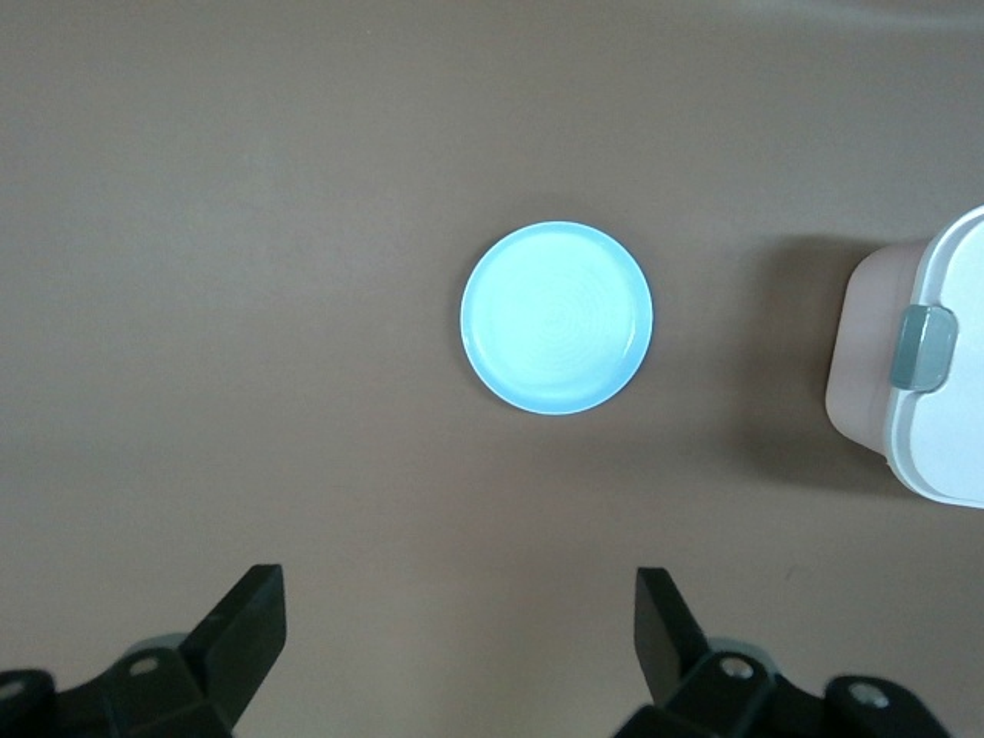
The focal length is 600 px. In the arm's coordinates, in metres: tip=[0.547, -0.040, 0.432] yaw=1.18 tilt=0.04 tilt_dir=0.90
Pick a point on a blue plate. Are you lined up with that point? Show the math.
Blue plate: at (555, 340)
Where the gripper would land: (472, 395)
Gap right in the picture ≈ 0.084 m
Gap up in the picture ≈ 0.054 m
Picture right, in the arm's axes = (cos(yaw), sin(yaw)) = (cos(1.18), sin(1.18)) = (0.381, 0.925)
Picture up, in the arm's axes = (-sin(yaw), cos(yaw)) = (-0.925, 0.381)
Move = gap right · picture right + gap up · picture up = 0.084 · (0.381, 0.925) + 0.054 · (-0.925, 0.381) = (-0.018, 0.098) m
Goal = tip + move = (0.547, -0.040) + (-0.018, 0.098) = (0.529, 0.058) m
Length of the move = √((-0.018)² + 0.098²) = 0.100 m
Lined up (within 0.02 m)? 0.100 ≥ 0.02, so no
